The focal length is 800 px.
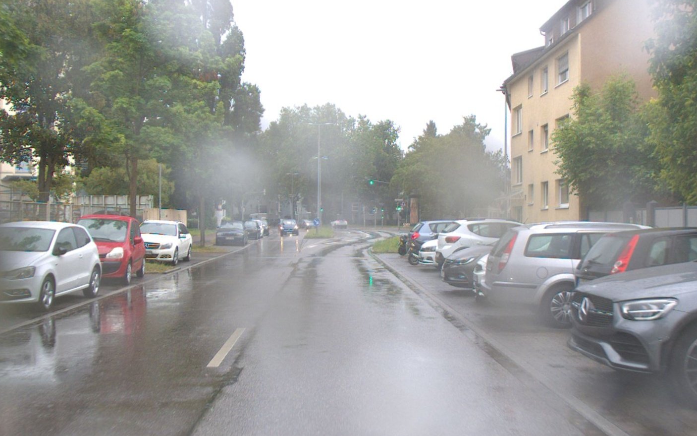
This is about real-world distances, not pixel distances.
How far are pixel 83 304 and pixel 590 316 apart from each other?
10.3 metres

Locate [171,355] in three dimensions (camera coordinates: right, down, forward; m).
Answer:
(-2.01, 1.49, 9.07)

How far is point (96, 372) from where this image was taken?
8.15 m

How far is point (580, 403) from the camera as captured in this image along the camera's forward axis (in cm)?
694

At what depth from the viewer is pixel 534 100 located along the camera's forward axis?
40.5 metres

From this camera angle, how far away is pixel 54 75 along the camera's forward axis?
3455 cm

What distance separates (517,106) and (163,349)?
123 ft

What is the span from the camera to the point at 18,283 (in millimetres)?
12953

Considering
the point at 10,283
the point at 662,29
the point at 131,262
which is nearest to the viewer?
the point at 10,283

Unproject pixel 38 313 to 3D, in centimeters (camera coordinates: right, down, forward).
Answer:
(-517, 152, 1327)

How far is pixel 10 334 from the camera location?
1287cm

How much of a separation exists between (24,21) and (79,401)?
10.4m

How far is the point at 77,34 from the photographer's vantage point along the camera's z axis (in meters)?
36.1

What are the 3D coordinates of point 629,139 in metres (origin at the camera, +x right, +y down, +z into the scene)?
(10.13, -2.70, 28.92)

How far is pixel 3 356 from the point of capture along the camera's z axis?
41.9 feet

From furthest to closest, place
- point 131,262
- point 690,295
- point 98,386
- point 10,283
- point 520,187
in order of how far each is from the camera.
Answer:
point 520,187
point 131,262
point 10,283
point 98,386
point 690,295

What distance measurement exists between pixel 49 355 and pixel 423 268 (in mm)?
13617

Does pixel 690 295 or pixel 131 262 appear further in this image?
pixel 131 262

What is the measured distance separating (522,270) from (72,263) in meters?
8.12

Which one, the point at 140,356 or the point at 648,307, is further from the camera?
the point at 140,356

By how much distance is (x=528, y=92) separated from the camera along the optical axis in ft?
137

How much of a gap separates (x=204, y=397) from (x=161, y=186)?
41.5 m

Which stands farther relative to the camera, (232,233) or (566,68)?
(232,233)
